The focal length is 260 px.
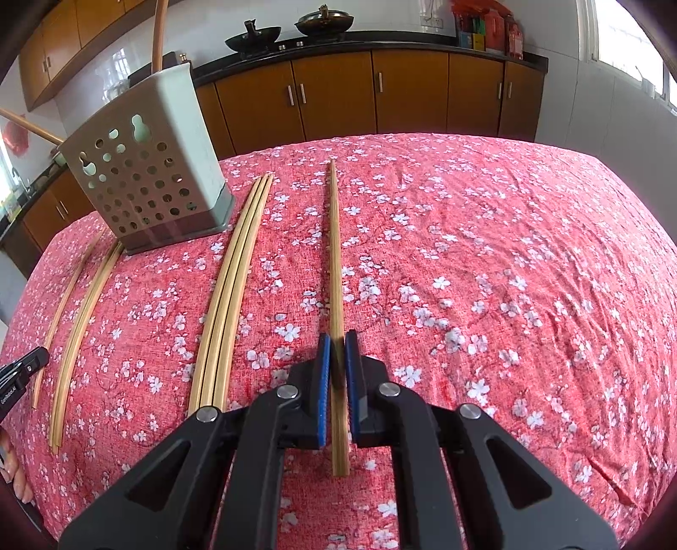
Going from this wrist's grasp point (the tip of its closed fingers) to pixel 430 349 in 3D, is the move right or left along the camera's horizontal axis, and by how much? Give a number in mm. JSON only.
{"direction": "right", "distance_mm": 46}

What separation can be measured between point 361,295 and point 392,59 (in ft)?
4.38

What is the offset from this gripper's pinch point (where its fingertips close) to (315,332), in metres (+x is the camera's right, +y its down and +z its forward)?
(-0.013, -0.006, 0.009)

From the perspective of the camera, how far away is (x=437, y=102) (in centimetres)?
111.0

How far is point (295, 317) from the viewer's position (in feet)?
0.47

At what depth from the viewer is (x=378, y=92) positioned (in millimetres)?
1068

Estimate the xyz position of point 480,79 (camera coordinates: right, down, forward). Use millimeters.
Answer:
(794, -1084, 978)

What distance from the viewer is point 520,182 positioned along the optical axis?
0.22 meters

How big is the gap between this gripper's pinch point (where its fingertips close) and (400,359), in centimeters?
3.1

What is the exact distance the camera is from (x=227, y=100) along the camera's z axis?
98.4cm

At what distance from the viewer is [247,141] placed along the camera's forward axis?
1.18m

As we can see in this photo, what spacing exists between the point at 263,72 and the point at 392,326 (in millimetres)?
1303

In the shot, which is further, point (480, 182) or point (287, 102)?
point (287, 102)

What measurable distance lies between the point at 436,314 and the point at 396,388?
0.07m

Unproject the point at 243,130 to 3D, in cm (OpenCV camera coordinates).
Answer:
(-48.1, -73.9, 113.1)

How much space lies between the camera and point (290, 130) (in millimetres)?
1179

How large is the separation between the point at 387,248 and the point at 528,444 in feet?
0.49

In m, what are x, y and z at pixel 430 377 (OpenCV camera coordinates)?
(0.045, 0.049, 0.114)

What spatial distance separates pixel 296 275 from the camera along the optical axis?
0.543 feet

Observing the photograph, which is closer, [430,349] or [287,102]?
[430,349]

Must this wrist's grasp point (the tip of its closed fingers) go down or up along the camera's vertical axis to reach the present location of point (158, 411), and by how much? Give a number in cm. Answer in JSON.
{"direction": "down", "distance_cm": 4.3}

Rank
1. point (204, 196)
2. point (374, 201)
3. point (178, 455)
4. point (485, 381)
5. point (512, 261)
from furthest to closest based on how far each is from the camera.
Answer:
point (374, 201), point (204, 196), point (512, 261), point (485, 381), point (178, 455)

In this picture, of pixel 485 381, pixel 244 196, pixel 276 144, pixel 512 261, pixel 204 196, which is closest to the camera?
pixel 485 381

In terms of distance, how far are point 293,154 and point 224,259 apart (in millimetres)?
177

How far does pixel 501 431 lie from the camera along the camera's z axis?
0.05 metres

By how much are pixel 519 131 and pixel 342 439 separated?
192.9 centimetres
